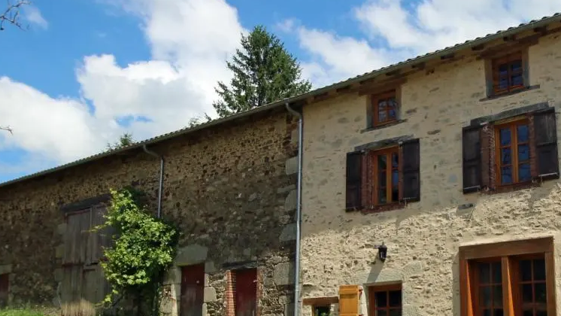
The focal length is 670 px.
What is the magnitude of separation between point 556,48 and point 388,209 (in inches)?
162

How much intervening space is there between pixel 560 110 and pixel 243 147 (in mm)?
7460

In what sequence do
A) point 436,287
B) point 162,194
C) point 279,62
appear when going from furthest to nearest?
point 279,62 → point 162,194 → point 436,287

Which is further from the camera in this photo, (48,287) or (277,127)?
(48,287)

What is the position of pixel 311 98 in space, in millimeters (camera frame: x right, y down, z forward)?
(689, -1226, 14320)

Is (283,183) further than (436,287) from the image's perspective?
Yes

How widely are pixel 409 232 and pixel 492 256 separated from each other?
175 cm

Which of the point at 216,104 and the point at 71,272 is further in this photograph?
the point at 216,104

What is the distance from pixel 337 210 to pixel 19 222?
41.1 ft

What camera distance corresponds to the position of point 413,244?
38.9ft

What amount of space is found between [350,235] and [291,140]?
2812 mm

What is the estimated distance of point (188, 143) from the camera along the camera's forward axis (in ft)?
55.8

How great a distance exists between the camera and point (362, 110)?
1350 centimetres

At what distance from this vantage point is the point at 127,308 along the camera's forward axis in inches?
685

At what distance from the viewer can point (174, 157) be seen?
17.3 m

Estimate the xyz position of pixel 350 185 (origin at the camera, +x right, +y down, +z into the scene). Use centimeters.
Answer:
(140, 55, 1320)

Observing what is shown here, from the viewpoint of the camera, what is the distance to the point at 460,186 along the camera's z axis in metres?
11.4

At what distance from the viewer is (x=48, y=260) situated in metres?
20.3

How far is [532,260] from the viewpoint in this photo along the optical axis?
10371 mm

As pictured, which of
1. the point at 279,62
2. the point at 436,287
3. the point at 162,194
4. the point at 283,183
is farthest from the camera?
the point at 279,62

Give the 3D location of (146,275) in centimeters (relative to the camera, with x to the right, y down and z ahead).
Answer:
(-320, 287, 1655)

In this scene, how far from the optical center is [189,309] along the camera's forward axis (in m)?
16.0

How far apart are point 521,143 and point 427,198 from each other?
76.3 inches
